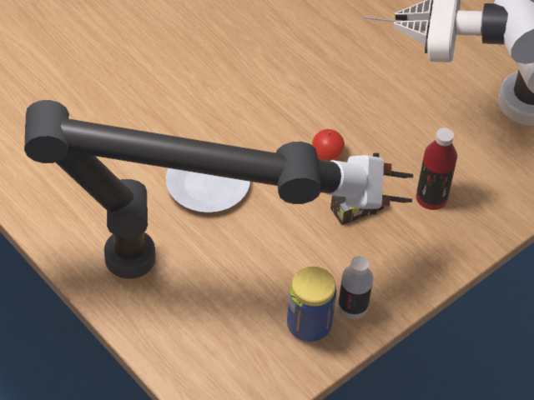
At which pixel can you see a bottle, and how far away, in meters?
(355, 288), 2.404 meters

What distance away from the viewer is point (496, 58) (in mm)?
2860

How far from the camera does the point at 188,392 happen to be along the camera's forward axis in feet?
7.793

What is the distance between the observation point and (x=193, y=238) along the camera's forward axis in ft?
8.415

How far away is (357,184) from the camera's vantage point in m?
2.310

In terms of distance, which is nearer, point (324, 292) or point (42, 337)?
point (324, 292)

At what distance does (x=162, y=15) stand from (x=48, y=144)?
748 millimetres

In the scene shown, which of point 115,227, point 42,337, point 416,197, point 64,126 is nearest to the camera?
point 64,126

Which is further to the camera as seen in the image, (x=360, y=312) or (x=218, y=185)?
(x=218, y=185)

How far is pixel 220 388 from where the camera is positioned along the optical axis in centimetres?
238.2

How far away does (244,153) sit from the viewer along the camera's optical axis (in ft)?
7.342

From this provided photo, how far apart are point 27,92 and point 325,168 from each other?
0.751 meters

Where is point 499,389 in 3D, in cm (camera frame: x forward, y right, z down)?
(322.1, 51.5, 42.1)

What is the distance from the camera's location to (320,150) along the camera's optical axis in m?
2.647

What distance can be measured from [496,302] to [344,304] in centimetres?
99.4

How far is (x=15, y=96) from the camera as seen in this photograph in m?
2.751

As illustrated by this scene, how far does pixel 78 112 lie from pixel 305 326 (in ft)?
2.136

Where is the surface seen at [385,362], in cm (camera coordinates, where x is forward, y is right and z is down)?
(325.2, 26.4, 36.3)
